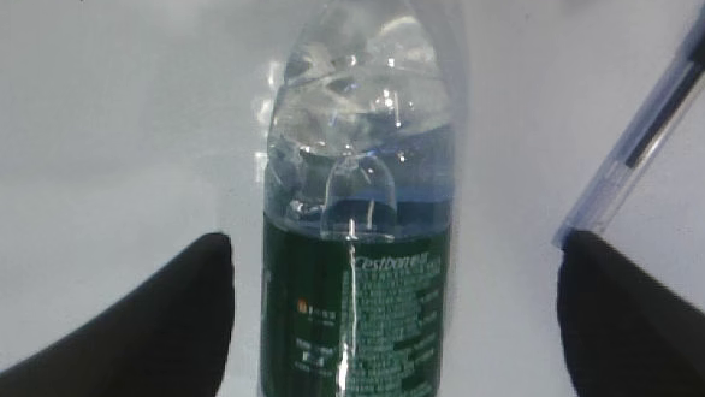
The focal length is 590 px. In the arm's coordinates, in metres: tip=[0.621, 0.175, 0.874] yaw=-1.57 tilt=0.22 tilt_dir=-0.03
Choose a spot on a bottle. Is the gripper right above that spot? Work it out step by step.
Bottle: at (359, 212)
Spot straight below the gripper: (393, 210)
Gap right in the image: about -0.010 m
Gap up in the image: about 0.000 m
Image right, in the arm's axes = (cos(yaw), sin(yaw)) = (cos(-1.57), sin(-1.57)) = (0.001, -1.000)
Image up, in the arm's axes = (-sin(yaw), cos(yaw)) = (1.000, 0.001)
Move = gap right * image right + gap up * image up = -0.010 * (0.001, -1.000) + 0.000 * (1.000, 0.001) = (0.000, 0.010) m
New position = tip + move = (0.621, 0.175) + (0.000, 0.010) = (0.621, 0.185) m
Distance to move = sqrt(0.000^2 + 0.010^2) = 0.010 m
Lined up (within 0.02 m)? 0.010 < 0.02, so yes
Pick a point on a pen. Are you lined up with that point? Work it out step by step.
Pen: at (674, 102)
Spot straight below the gripper: (393, 210)
Gap right in the image: about 0.101 m
Gap up in the image: about 0.024 m
Image right, in the arm's axes = (cos(yaw), sin(yaw)) = (cos(-1.57), sin(-1.57)) = (0.001, -1.000)
Image up, in the arm's axes = (-sin(yaw), cos(yaw)) = (1.000, 0.001)
Move = gap right * image right + gap up * image up = 0.101 * (0.001, -1.000) + 0.024 * (1.000, 0.001) = (0.024, -0.101) m
New position = tip + move = (0.621, 0.175) + (0.024, -0.101) = (0.645, 0.074) m
Distance to move = sqrt(0.024^2 + (-0.101)^2) = 0.104 m
Lined up (within 0.02 m)? 0.104 >= 0.02, so no
